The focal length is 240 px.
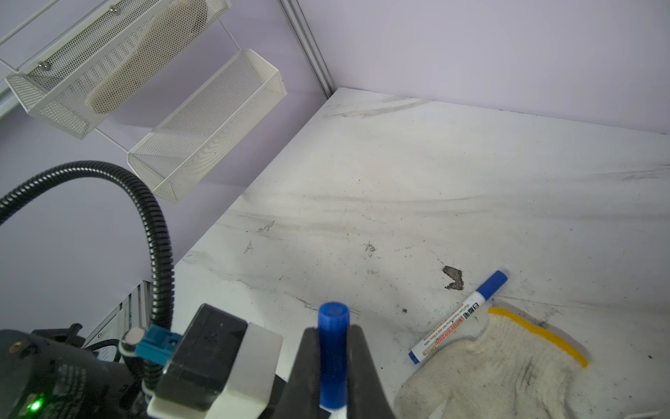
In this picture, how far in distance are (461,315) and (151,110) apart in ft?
2.11

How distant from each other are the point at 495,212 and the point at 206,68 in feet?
2.00

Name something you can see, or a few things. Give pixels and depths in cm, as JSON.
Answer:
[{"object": "short blue tube cap", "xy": [333, 365], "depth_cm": 8.7}]

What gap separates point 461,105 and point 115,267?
0.84 metres

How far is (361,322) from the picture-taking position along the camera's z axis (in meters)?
0.33

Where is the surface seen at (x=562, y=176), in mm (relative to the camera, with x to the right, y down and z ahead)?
(289, -40, 308)

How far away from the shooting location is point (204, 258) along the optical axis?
564mm

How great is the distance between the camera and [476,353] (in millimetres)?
254

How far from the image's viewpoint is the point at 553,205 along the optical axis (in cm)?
29.6

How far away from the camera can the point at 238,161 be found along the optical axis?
0.65 meters

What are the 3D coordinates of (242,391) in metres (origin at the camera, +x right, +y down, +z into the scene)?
(-0.039, 0.072, 0.102)

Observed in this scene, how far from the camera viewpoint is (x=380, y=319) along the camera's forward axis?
319mm

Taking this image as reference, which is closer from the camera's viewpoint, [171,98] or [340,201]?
[340,201]

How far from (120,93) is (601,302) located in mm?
658

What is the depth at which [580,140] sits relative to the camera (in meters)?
0.32

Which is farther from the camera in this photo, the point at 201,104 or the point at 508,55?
the point at 201,104

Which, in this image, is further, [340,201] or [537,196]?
[340,201]

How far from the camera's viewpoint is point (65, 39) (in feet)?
1.23
